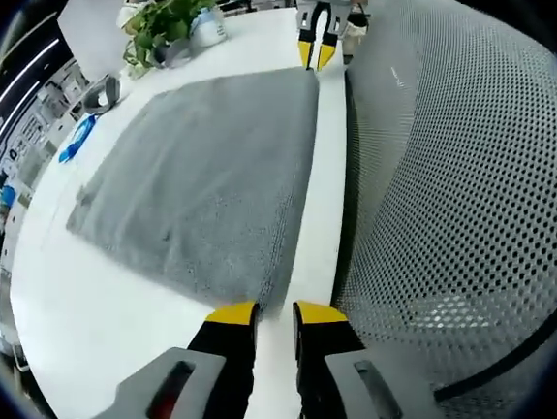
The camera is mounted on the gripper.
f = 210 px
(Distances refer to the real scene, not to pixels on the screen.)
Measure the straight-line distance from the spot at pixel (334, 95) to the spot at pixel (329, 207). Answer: 7.0 inches.
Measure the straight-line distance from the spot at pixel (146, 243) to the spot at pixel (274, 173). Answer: 5.8 inches.
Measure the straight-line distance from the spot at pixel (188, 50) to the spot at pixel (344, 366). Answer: 29.6 inches.
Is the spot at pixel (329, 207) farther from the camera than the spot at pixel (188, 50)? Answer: No.
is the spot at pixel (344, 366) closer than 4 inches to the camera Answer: Yes.
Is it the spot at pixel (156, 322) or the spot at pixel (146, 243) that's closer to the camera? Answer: The spot at pixel (156, 322).
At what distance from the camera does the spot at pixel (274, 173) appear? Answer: 7.5 inches.
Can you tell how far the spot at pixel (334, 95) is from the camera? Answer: 9.6 inches.
